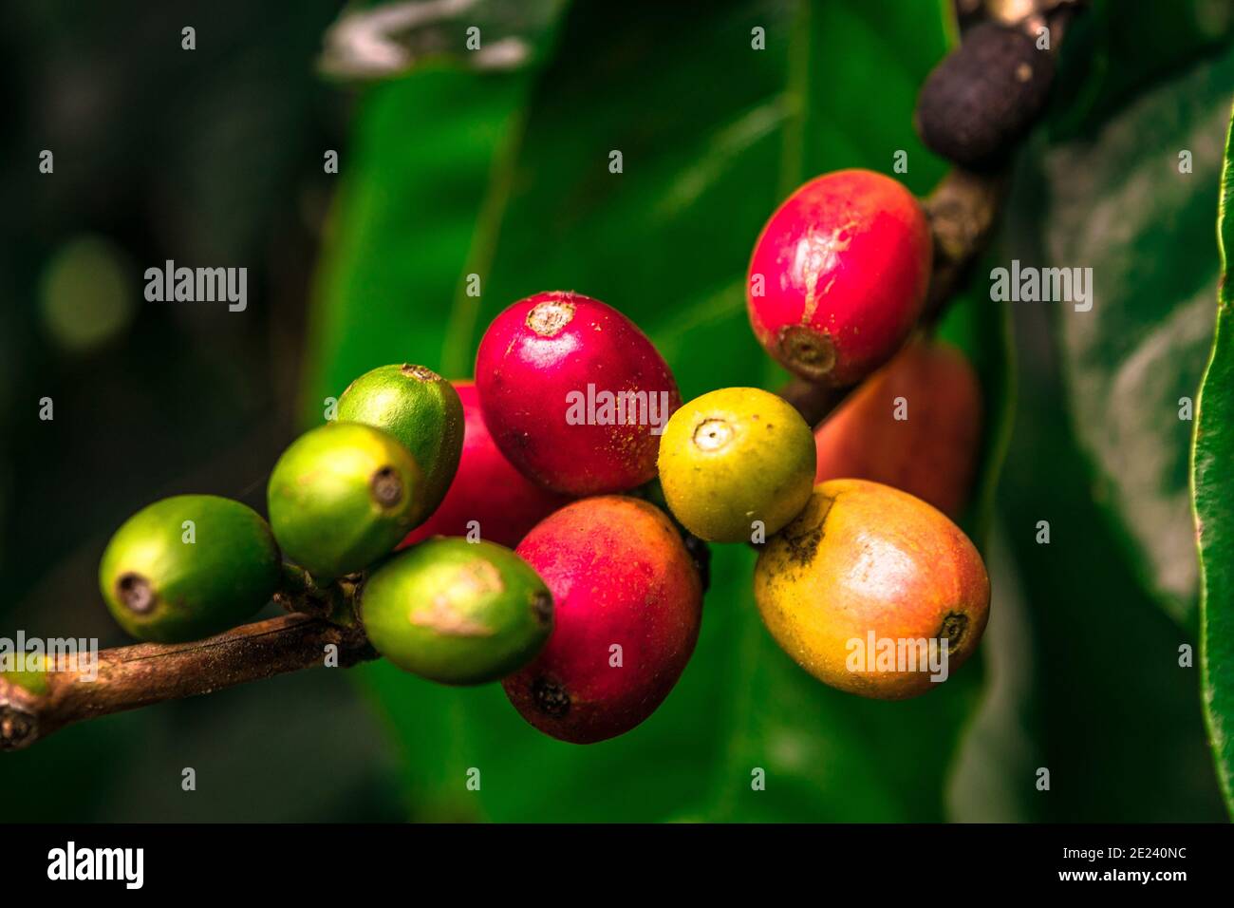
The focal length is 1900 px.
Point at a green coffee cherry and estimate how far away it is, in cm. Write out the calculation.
Position in the image: (457, 612)
Edges: (361, 604), (551, 616)
Apparent span = sqrt((551 - 361)^2 + (616 - 604)^2) = 190 px
Real span: about 1.1 cm
Distance = focal length * real span / apparent span = 1900 * 1.1 / 190 = 11.0 cm
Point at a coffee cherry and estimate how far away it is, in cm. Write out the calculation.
Position in the image: (608, 619)
Edges: (584, 743), (630, 498)
Apparent span = sqrt((630 - 584)^2 + (743 - 498)^2) = 249 px
Real span: about 1.6 cm
Distance = focal length * real span / apparent span = 1900 * 1.6 / 249 = 12.2 cm
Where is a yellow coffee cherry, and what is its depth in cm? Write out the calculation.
Position in the image: (736, 464)
Edges: (669, 508), (805, 422)
Apparent span = sqrt((805 - 669)^2 + (508 - 422)^2) = 161 px
Real span: about 1.1 cm
Distance = focal length * real span / apparent span = 1900 * 1.1 / 161 = 13.0 cm
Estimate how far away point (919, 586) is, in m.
0.123
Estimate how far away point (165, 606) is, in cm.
11.3
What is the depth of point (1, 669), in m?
0.115
